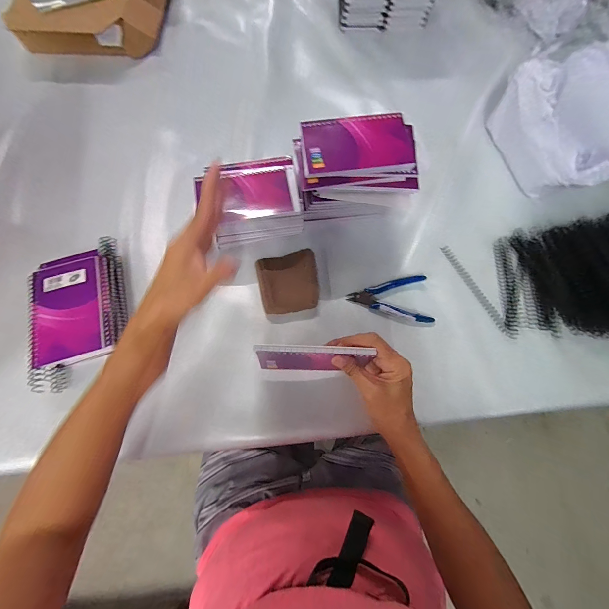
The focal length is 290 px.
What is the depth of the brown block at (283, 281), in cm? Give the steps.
Opposite edges: (285, 255), (295, 313)
Actual size across the view ≈ 8.7 cm
Size in pixels = √((295 − 285)² + (313 − 255)²) = 59 px
Depth = focal length × actual size ÷ size in pixels = 290 × 8.7 ÷ 59 = 42.8 cm
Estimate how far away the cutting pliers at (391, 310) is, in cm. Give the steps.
Opposite edges: (345, 295), (426, 279)
Actual size across the view ≈ 12.0 cm
Size in pixels = √((426 − 345)² + (295 − 279)²) = 83 px
Depth = focal length × actual size ÷ size in pixels = 290 × 12.0 ÷ 83 = 41.9 cm
